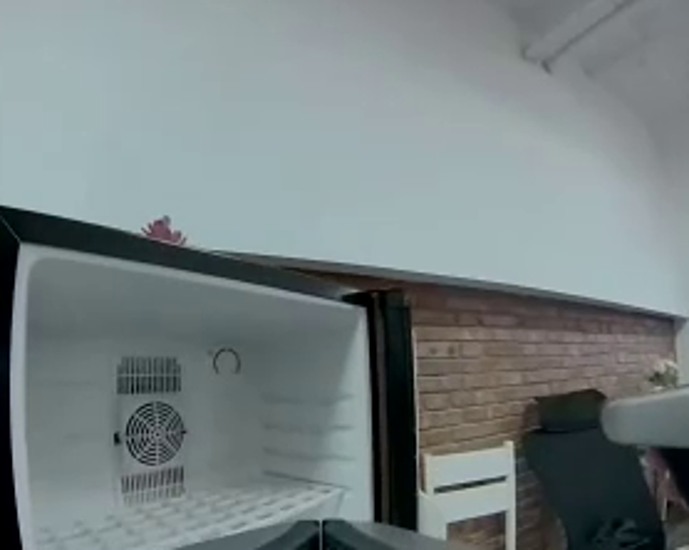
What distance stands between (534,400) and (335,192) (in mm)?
1185

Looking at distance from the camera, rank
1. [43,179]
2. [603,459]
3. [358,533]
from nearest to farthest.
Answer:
[358,533] < [43,179] < [603,459]

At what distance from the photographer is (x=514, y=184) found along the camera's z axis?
1.527 metres

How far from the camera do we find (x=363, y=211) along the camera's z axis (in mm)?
1103

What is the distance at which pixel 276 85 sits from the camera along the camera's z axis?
1.081 metres

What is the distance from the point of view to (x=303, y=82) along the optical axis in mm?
1133

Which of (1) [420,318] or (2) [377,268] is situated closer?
(2) [377,268]

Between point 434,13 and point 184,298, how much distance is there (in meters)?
1.930

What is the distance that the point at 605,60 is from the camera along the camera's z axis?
2.421m

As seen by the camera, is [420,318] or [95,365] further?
[420,318]

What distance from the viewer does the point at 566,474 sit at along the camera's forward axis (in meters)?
1.086

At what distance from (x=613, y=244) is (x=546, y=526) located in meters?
1.527

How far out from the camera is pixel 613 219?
1973 mm

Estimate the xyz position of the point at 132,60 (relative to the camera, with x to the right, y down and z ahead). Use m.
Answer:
(-0.557, -0.606, 0.890)

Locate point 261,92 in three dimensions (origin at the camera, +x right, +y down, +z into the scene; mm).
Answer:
(-232, -536, 1050)

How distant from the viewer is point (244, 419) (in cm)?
52.4

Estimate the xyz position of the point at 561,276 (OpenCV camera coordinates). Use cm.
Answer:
(95.1, -1.9, 154.5)

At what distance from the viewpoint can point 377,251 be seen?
109.0 cm

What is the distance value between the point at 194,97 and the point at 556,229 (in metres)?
1.526

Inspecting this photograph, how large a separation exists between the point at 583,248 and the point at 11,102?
7.323 ft

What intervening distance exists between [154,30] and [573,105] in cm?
230.9

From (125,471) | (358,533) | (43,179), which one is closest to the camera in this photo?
(358,533)

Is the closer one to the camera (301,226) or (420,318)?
(301,226)
